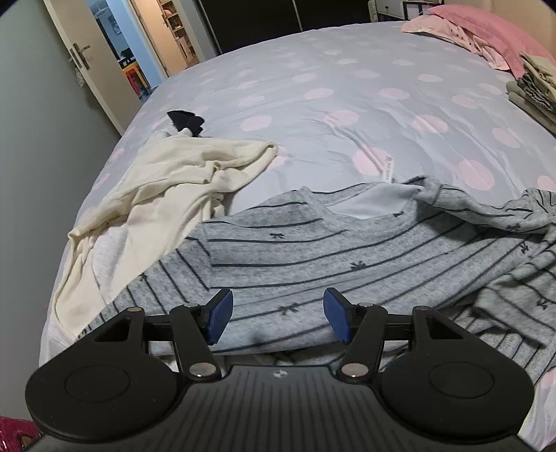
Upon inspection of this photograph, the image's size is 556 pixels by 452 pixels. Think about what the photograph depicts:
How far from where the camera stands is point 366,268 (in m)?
0.263

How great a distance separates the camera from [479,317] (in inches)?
7.42

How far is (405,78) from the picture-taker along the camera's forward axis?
559mm

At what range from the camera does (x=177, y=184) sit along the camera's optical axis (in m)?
0.354

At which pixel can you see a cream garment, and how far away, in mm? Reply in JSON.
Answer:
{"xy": [167, 195], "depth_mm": 345}

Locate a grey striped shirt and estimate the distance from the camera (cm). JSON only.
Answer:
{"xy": [313, 250], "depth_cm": 29.1}

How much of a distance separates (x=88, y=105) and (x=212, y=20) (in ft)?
4.194

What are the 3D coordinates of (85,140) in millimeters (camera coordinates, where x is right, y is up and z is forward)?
(-1403, 652, 1396)

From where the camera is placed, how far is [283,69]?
2.497ft

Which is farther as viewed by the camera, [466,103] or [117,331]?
[466,103]

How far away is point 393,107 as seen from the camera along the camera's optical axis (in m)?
0.478

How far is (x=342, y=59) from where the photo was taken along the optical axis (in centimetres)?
72.5

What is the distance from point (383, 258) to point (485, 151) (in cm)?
32.3

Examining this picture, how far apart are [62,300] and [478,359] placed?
45.8 cm

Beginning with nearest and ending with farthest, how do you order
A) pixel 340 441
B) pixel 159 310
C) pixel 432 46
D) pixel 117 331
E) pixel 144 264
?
pixel 340 441 < pixel 117 331 < pixel 159 310 < pixel 144 264 < pixel 432 46

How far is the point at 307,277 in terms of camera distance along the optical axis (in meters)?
0.271

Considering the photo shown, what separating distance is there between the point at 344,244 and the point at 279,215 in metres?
0.085

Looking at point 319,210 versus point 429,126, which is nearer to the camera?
point 319,210

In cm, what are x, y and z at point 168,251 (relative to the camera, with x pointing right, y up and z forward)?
(-13.9, -2.6, 30.2)

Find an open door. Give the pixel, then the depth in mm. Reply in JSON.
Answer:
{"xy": [95, 64], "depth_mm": 1287}
